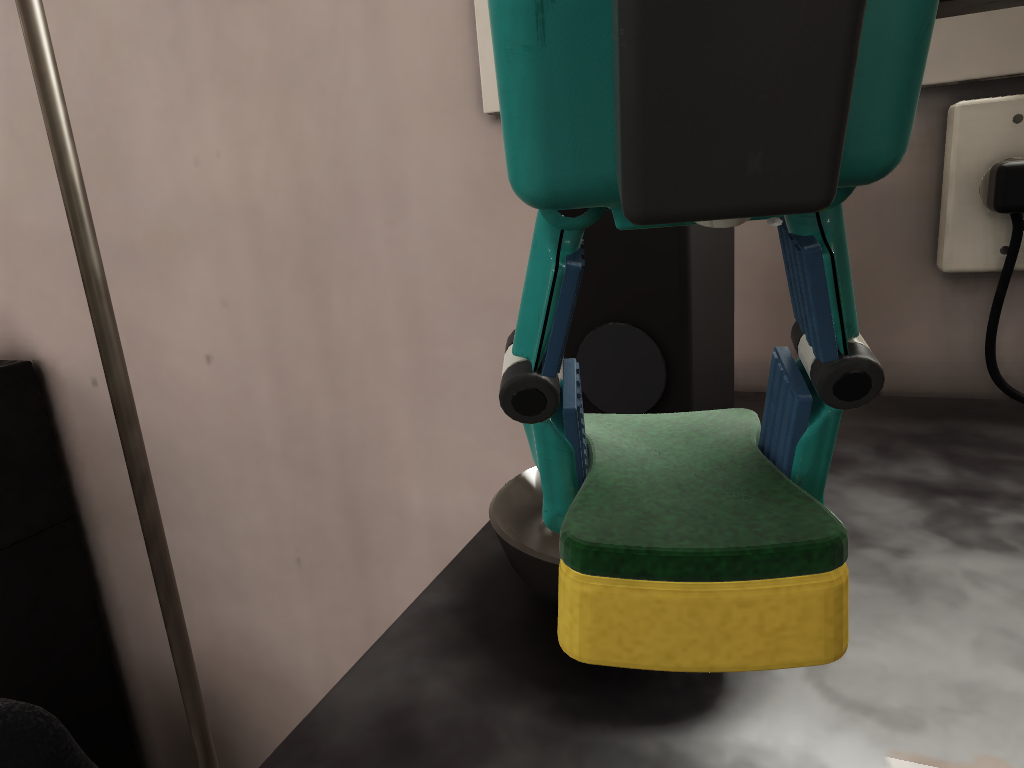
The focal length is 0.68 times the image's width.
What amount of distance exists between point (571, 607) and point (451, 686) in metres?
0.120

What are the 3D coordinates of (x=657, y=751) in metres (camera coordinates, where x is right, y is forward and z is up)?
(0.045, 0.220, -0.115)

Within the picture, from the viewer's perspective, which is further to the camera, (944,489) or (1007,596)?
(944,489)

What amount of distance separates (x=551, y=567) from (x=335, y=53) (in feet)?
1.906

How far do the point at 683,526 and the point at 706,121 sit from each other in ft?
0.308

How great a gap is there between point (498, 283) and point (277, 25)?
330mm

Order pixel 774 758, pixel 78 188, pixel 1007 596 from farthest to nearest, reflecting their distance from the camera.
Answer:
pixel 78 188 → pixel 1007 596 → pixel 774 758

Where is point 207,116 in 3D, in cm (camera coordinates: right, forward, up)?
(-32.0, 73.8, 28.1)

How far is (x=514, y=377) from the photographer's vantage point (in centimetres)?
16.8

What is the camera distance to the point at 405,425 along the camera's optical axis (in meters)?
0.747

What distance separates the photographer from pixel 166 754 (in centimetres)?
109.6

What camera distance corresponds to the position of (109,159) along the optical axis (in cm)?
80.7

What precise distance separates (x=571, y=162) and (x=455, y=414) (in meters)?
0.603

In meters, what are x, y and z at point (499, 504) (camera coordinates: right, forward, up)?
(-0.006, 0.312, -0.053)

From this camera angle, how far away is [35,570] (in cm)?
95.5

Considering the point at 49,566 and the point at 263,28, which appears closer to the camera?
the point at 263,28

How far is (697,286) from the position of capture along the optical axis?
0.379 metres

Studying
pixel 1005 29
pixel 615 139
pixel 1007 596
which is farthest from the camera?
pixel 1005 29

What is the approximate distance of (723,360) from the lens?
429 mm

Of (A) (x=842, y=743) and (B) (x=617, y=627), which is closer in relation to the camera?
(B) (x=617, y=627)

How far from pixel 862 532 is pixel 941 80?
33.2 cm

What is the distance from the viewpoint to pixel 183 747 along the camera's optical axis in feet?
3.518

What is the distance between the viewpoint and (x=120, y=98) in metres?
0.776
